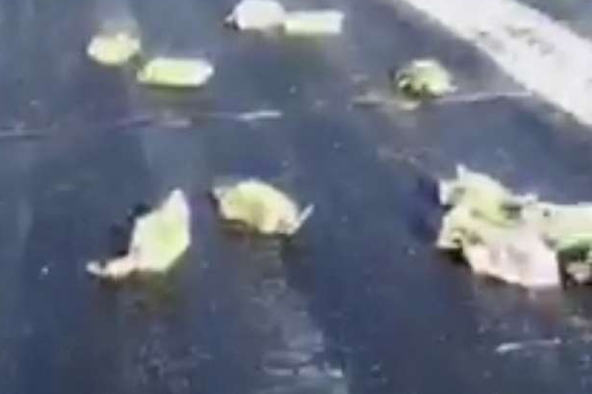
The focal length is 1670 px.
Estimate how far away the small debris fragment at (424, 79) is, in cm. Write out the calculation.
Edges: (393, 79), (453, 80)
True size ≈ 25.3 cm
Apparent size = √((453 − 393)² + (80 − 79)²) = 60 px
Distance = focal length × true size / apparent size = 1670 × 25.3 / 60 = 704.2 cm
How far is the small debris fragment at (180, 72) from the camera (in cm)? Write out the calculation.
Edges: (137, 70), (214, 74)
True size ≈ 33.7 cm
Apparent size = √((214 − 137)² + (74 − 70)²) = 77 px
Distance = focal length × true size / apparent size = 1670 × 33.7 / 77 = 730.9 cm
